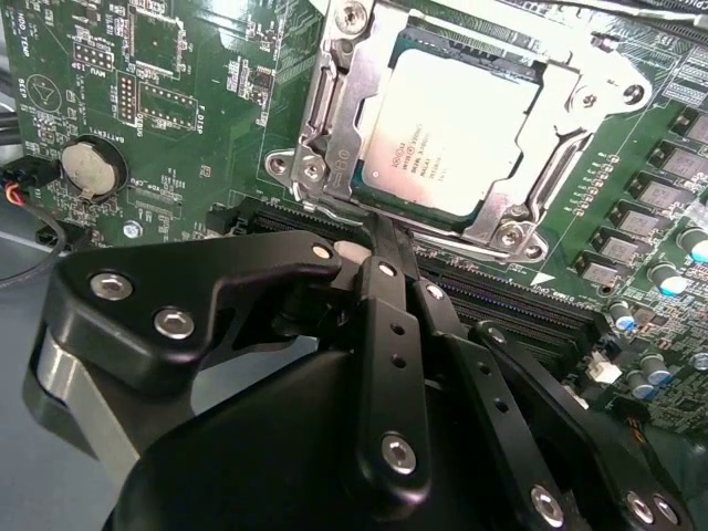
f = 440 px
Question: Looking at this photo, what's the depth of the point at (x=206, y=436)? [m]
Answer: 0.062 metres, roughly.

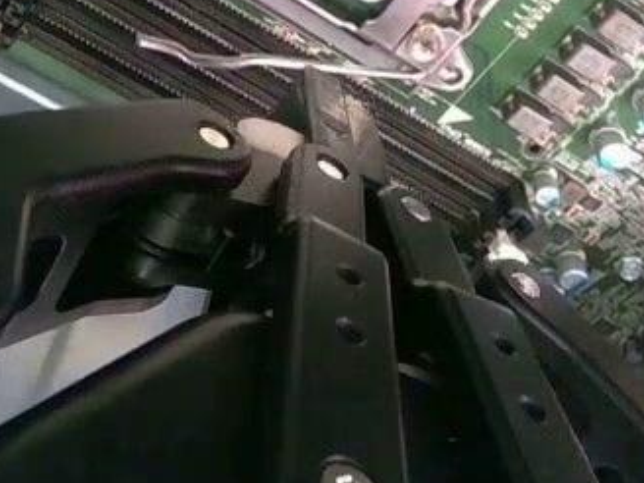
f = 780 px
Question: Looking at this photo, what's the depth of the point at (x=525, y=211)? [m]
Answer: 0.211 metres, roughly.

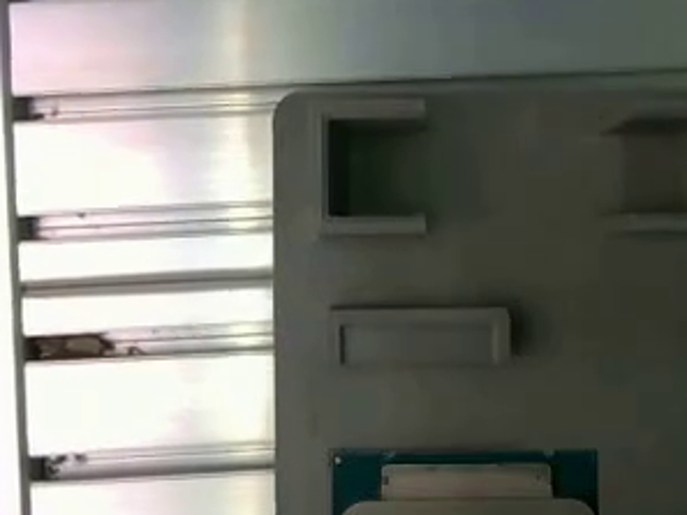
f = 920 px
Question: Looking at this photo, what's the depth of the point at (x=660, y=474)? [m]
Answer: 0.299 metres, roughly.

